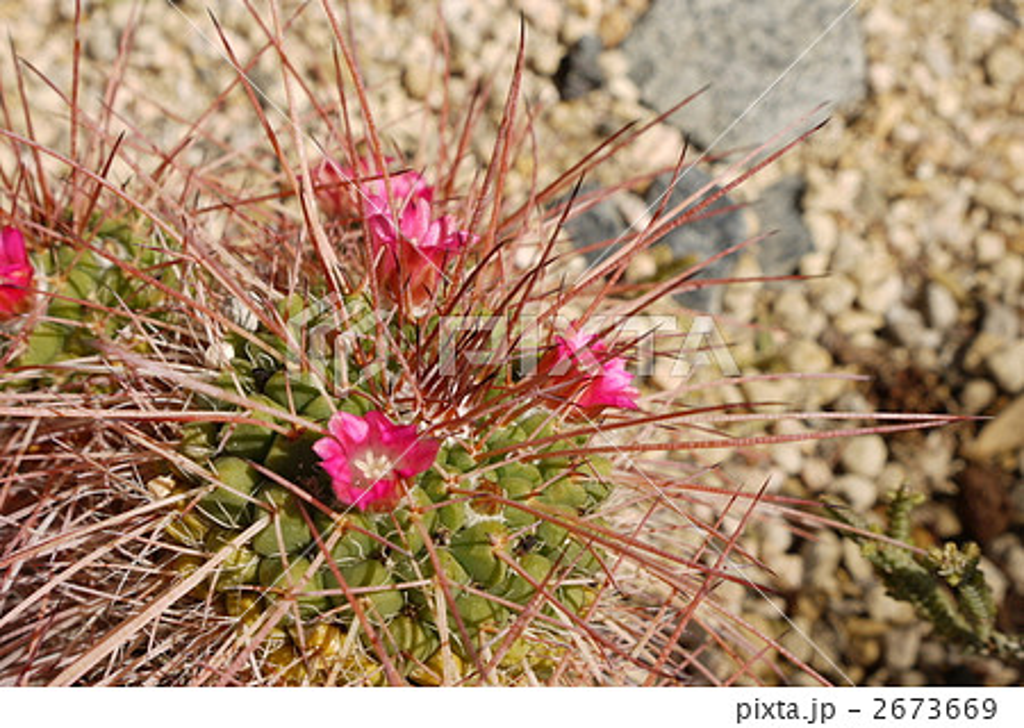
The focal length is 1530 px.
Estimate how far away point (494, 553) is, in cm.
25.6
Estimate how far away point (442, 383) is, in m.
0.260
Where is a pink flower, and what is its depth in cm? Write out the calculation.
Position in the image: (372, 458)
Edge pixels: (317, 453), (433, 460)
Size in the image = sqrt((433 - 317)**2 + (460 - 453)**2) = 116 px
Physical size ~ 1.9 cm
Distance = focal length * physical size / size in the image = 1530 * 1.9 / 116 = 25.1 cm
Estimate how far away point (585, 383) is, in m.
0.271
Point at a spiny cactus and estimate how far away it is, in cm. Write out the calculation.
Position in the image: (401, 542)
Edge pixels: (151, 483), (597, 574)
Size in the image = sqrt((597 - 151)**2 + (574 - 483)**2) = 455 px
Physical size ~ 7.6 cm
Distance = focal length * physical size / size in the image = 1530 * 7.6 / 455 = 25.6 cm
